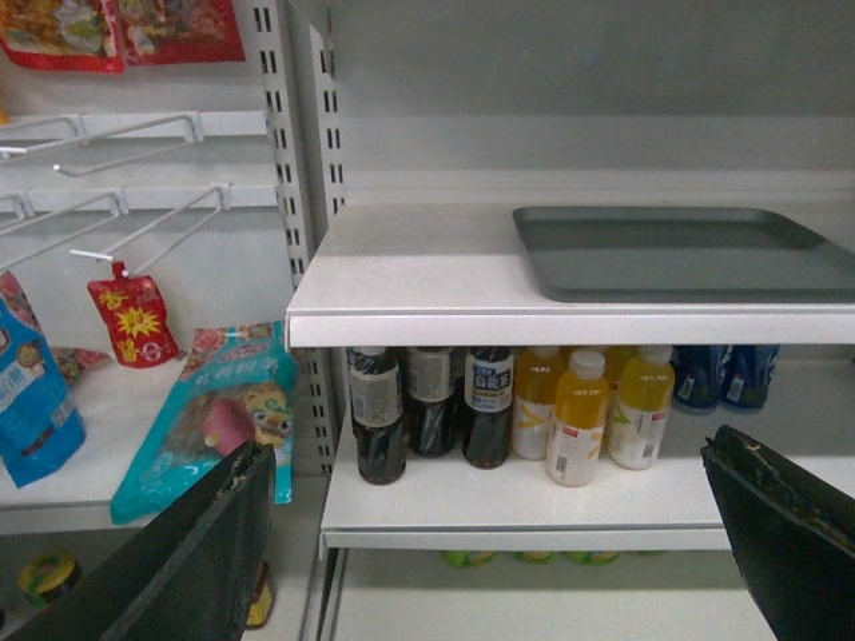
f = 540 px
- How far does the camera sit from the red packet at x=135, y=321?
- about 84.5cm
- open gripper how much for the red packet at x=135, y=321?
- about 9.7cm
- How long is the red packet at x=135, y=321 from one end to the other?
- about 17.7cm
